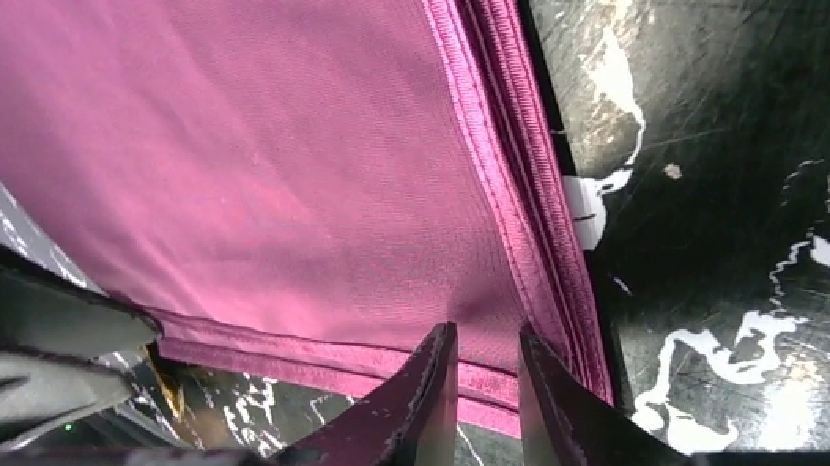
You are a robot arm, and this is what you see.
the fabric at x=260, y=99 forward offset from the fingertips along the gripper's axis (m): 0.05
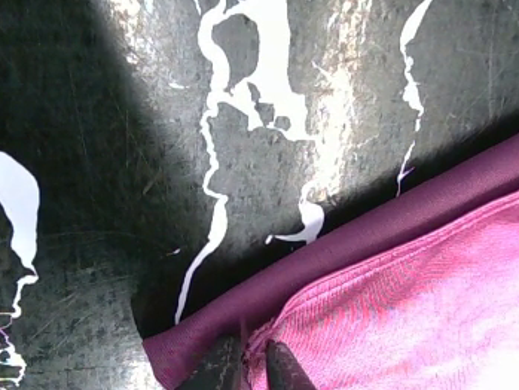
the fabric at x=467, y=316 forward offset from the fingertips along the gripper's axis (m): 0.03
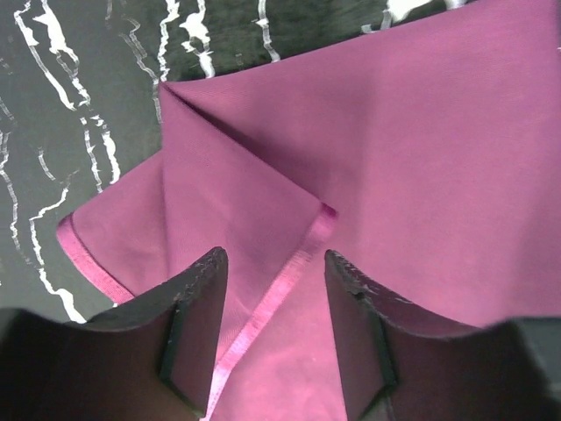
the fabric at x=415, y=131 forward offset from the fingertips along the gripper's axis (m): 0.04
